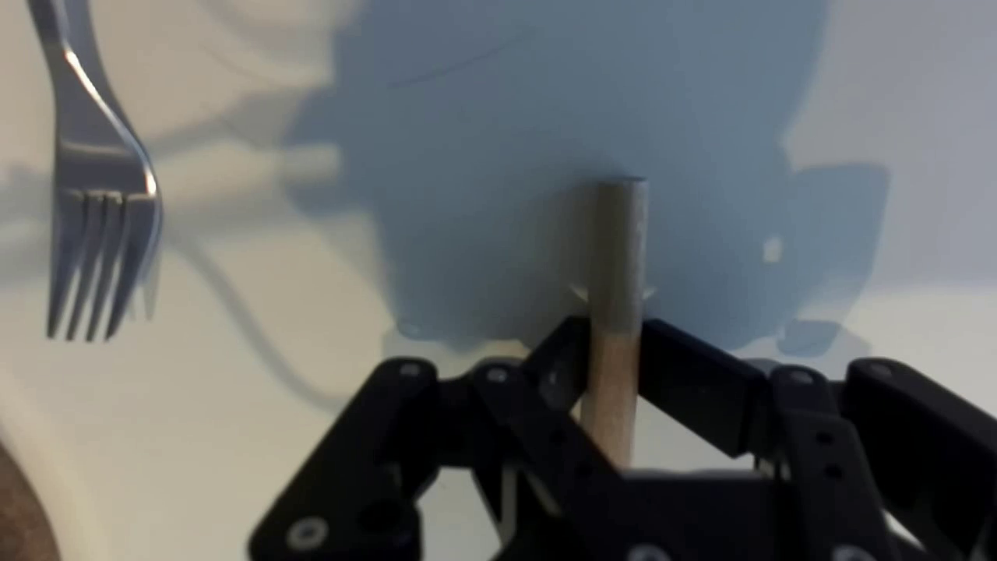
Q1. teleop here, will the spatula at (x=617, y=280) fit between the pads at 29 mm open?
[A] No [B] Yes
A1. [B]

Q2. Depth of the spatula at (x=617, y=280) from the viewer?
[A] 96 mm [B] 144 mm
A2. [B]

